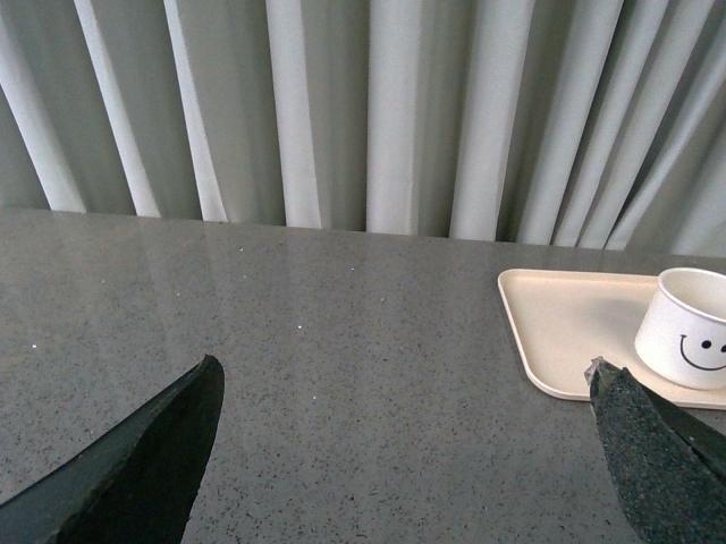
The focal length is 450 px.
distance camera point <22, 303>
(in cm) Leave out the unit. 53.2
distance camera point <52, 107>
(in cm) Leave out the unit. 66.3
distance camera point <93, 394>
(in cm) Leave out the unit. 40.8
